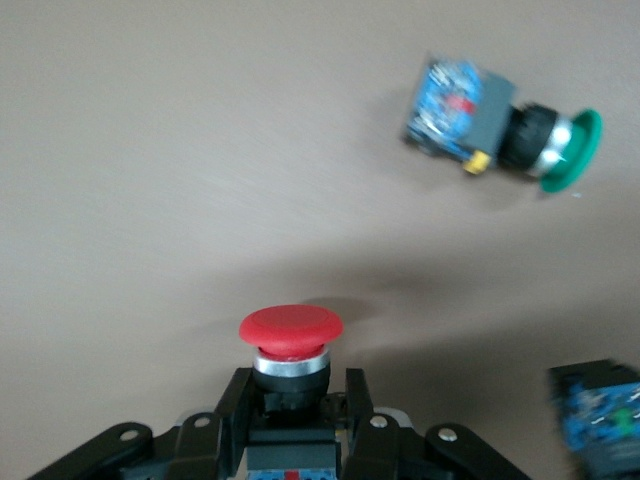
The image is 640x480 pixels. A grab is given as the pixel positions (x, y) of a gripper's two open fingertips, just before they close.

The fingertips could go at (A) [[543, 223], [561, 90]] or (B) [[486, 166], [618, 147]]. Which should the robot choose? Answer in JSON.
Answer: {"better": "A", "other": "finger_hits_object"}

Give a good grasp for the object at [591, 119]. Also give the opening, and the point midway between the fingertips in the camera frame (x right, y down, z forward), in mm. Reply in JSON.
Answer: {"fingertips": [[464, 209], [507, 62]], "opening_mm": 73, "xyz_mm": [77, -51, 184]}

